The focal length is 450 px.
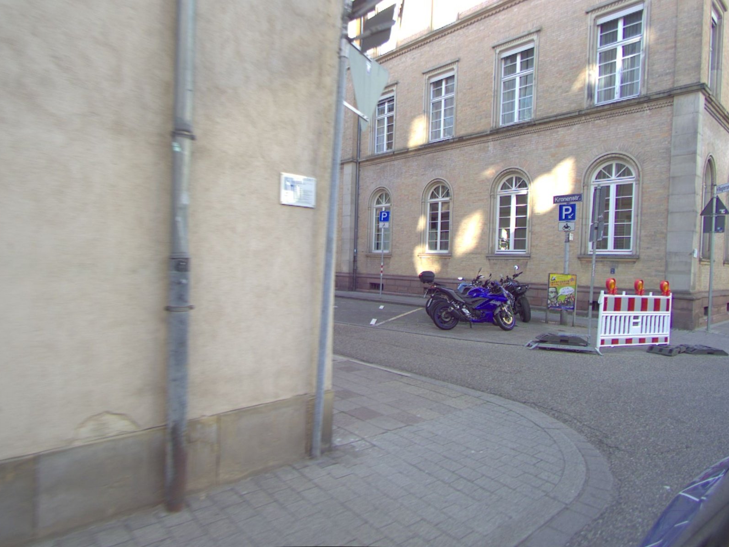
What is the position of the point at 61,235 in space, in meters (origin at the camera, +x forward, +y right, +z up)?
(2.22, -1.56, 0.19)

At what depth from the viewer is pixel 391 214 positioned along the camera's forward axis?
19295mm

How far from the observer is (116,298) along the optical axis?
2.40 m

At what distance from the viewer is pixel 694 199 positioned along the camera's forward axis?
1197 centimetres

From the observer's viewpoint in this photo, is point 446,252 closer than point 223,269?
No

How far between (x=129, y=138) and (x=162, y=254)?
25.4 inches

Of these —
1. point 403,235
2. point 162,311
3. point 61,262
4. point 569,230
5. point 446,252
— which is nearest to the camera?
point 61,262

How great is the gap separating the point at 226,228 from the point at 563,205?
1078 cm

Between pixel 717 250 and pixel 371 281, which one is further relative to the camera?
pixel 371 281

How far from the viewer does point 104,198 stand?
2339mm

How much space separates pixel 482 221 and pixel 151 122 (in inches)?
583

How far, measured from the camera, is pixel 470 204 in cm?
1661

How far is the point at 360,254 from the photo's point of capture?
20.7 meters

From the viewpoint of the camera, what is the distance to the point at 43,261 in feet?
7.02

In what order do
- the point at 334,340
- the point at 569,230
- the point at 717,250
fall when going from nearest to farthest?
the point at 334,340
the point at 569,230
the point at 717,250

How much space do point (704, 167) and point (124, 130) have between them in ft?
46.9

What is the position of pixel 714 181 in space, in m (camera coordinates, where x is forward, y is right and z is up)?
(13.83, 10.05, 2.56)

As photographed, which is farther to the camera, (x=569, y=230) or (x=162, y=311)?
(x=569, y=230)

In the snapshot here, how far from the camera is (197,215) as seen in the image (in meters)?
2.71

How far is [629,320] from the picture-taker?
12626 mm

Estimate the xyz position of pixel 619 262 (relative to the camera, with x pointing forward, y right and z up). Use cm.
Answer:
(1327, 712, 29)

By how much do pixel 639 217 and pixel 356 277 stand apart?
36.6 feet

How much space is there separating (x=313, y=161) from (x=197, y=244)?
110 cm
